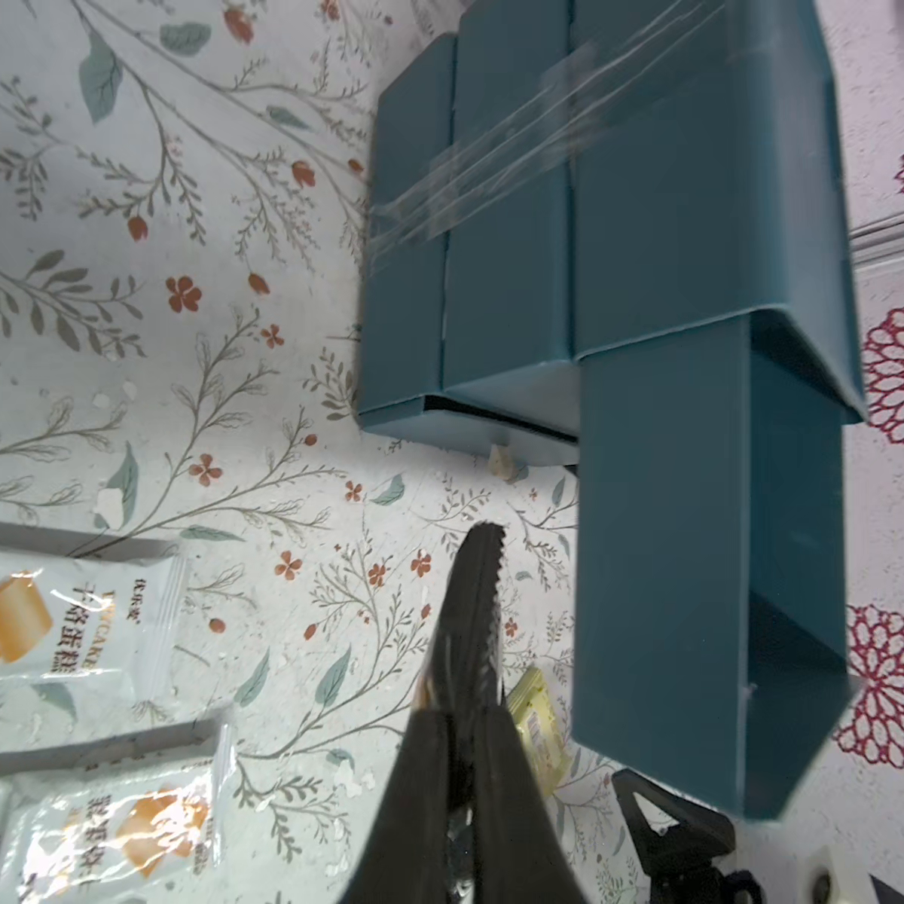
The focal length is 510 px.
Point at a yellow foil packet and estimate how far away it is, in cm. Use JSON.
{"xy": [540, 729], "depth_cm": 37.1}
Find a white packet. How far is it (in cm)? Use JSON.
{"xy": [38, 616], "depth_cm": 17.8}
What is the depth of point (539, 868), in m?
0.06
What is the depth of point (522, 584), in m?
0.39
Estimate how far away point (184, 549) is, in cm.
22.8
